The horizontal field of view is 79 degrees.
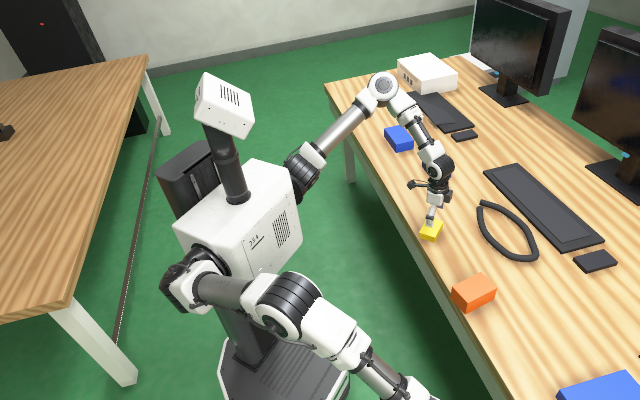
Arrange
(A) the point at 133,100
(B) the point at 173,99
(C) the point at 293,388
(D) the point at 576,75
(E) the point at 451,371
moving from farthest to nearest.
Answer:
(B) the point at 173,99 > (D) the point at 576,75 > (A) the point at 133,100 > (E) the point at 451,371 > (C) the point at 293,388

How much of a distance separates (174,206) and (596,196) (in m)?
1.498

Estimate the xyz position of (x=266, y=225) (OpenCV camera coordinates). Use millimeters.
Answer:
(-145, 69, 1052)

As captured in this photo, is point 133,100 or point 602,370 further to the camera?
point 133,100

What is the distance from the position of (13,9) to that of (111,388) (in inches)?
147.45

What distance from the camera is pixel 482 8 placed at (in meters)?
2.015

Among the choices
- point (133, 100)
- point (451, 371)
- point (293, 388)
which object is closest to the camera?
point (293, 388)

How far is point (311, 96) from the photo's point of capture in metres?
4.098

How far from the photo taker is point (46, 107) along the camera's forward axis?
108.49 inches

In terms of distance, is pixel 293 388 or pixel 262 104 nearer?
pixel 293 388

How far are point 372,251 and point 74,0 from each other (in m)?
4.049

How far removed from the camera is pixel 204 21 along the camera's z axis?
482.4 cm

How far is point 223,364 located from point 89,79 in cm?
262.2

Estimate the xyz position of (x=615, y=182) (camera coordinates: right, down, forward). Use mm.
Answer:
(1138, -67, 1494)

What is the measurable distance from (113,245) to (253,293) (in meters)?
2.387

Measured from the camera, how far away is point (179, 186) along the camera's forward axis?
1.023m

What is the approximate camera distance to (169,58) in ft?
16.389

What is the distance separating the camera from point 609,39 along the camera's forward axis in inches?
54.64

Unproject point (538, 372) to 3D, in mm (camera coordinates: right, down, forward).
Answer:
(567, 448, 1007)

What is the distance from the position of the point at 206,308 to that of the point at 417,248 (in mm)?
834

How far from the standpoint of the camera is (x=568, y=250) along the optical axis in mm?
1272

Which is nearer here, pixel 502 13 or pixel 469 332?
pixel 469 332

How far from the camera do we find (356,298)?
6.983ft
